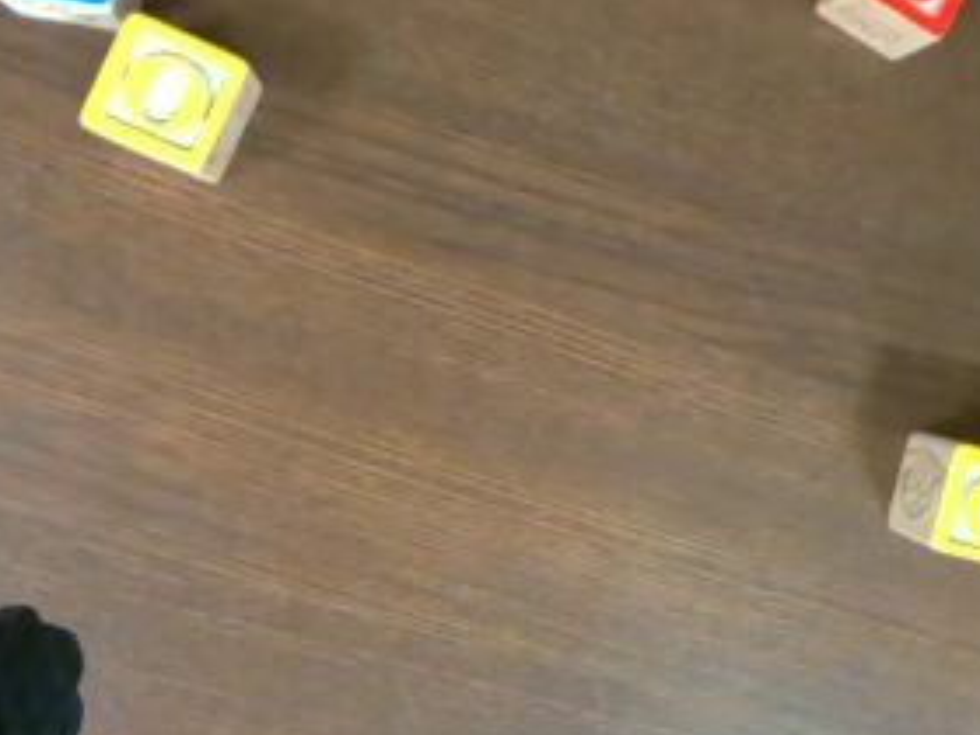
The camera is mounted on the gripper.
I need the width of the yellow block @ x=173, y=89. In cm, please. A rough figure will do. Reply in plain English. Just about 3cm.
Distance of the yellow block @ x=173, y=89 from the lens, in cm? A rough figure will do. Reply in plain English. That's 27cm.
